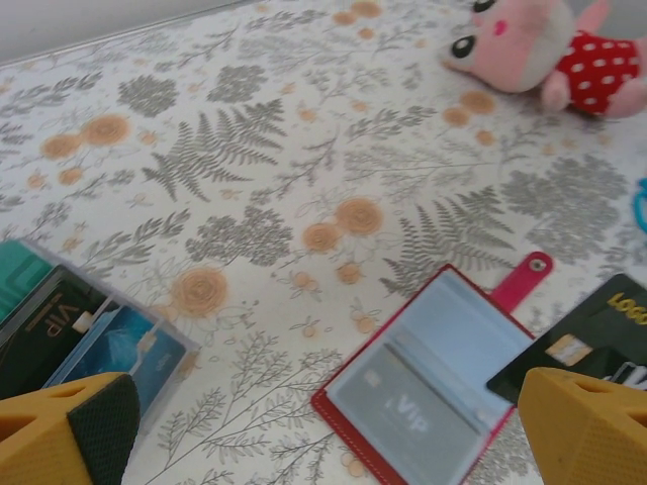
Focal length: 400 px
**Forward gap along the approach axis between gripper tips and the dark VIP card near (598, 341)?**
0.025 m

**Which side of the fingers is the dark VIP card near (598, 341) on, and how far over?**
0.081 m right

